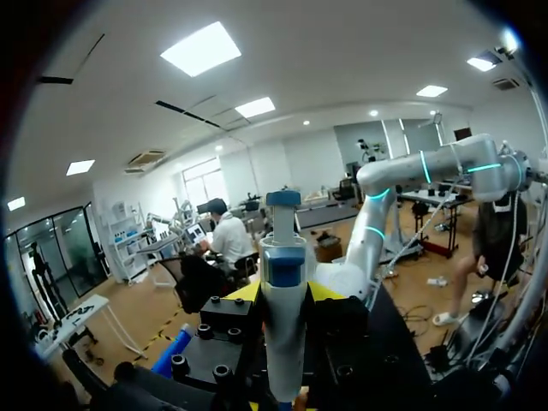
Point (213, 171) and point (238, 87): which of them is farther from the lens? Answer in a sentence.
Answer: Of the pair point (213, 171) and point (238, 87), the one farther out is point (213, 171).
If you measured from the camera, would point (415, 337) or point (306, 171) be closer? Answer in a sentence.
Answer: Out of point (415, 337) and point (306, 171), closest to the camera is point (415, 337).
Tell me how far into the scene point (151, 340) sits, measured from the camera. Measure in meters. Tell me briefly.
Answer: The camera is separated from point (151, 340) by 1.3 metres.
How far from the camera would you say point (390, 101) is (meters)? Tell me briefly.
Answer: Judging by eye, point (390, 101) is 3.0 metres from the camera.
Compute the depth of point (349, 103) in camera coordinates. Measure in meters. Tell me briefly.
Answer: Point (349, 103) sits 3.1 metres from the camera.
